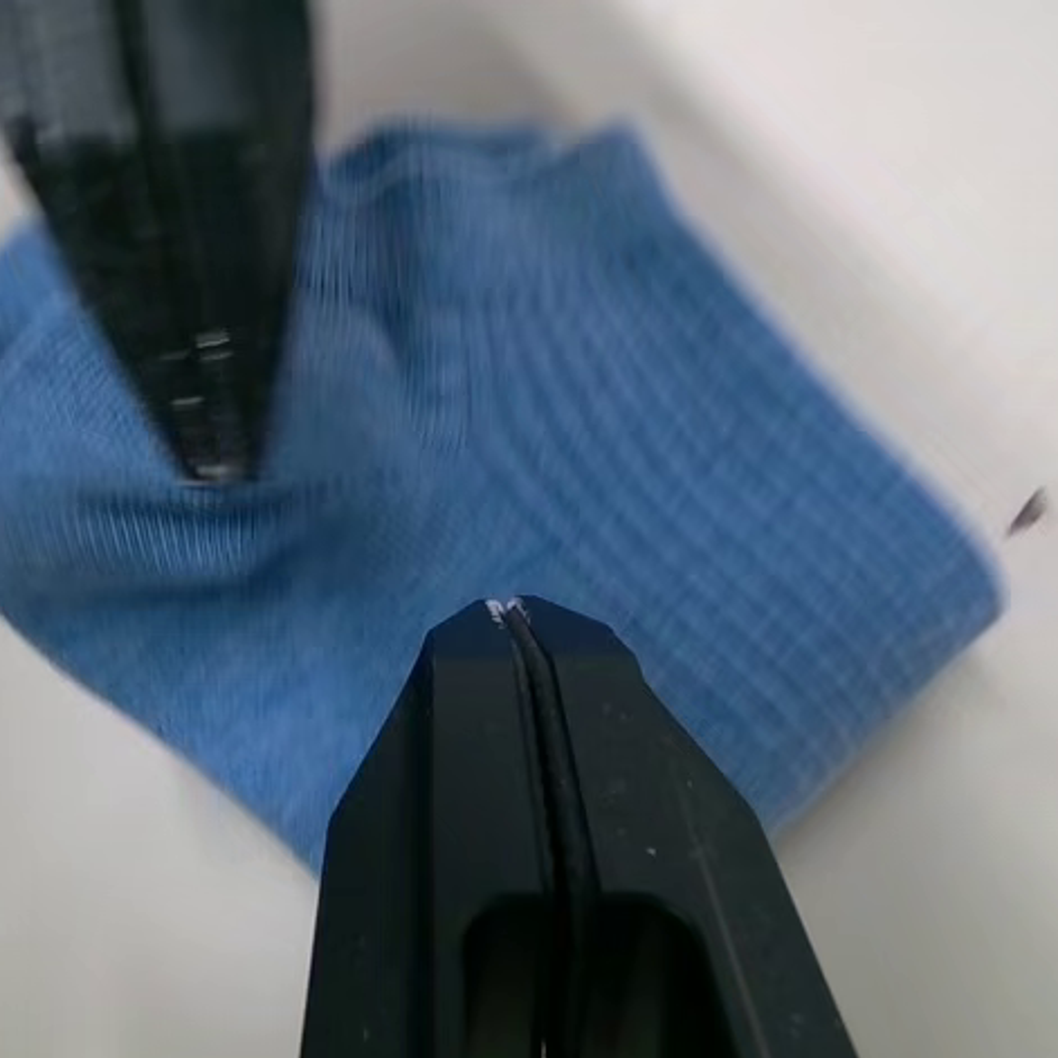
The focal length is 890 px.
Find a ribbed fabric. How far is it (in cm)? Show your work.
Location: (573, 540)
Opposite edges: (158, 734), (716, 256)
Span in pixels = sqrt((716 - 158)^2 + (734 - 256)^2) = 735 px
Actual span ≈ 10.3 cm
Depth = focal length * actual span / span in pixels = 890 * 10.3 / 735 = 12.5 cm
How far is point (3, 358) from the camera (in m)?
0.100
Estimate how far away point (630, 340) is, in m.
0.125
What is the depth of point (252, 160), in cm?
7.8
